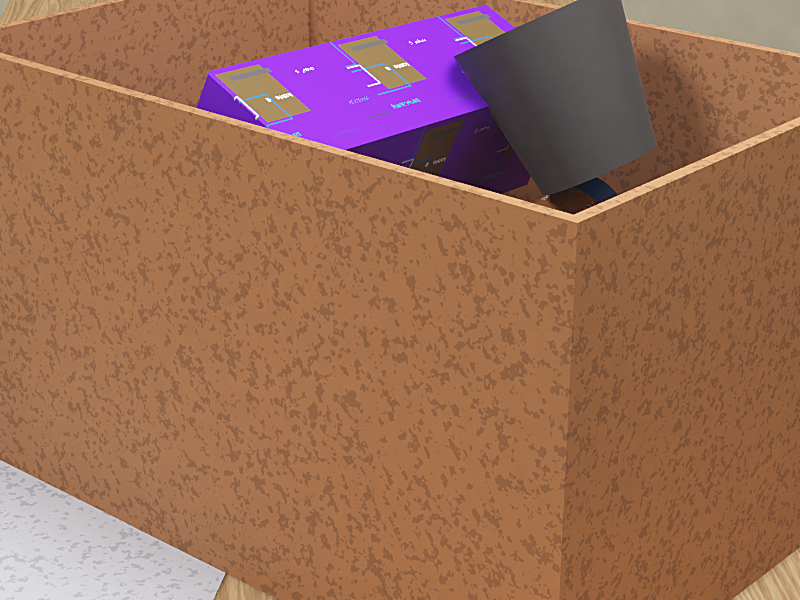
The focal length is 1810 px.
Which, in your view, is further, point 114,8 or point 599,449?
point 114,8

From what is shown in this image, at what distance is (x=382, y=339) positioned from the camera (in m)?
0.725

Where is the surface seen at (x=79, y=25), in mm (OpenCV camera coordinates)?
(-165, -141, 928)

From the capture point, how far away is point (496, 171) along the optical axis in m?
0.906

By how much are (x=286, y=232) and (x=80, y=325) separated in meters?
0.161

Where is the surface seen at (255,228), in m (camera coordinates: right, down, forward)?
(-0.060, -0.030, 0.756)

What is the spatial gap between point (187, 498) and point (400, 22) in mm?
316

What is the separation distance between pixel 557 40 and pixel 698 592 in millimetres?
254

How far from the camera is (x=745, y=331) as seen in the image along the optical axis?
763 mm

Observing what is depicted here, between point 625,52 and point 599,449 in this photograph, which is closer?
point 599,449

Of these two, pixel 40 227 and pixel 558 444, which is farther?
pixel 40 227

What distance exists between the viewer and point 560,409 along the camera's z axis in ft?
2.206

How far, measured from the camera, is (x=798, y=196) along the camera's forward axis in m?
0.768

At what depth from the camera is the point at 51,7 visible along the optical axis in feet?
6.099

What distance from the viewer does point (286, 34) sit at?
1047mm

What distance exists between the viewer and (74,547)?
0.860 meters

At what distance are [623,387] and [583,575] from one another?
0.254 feet
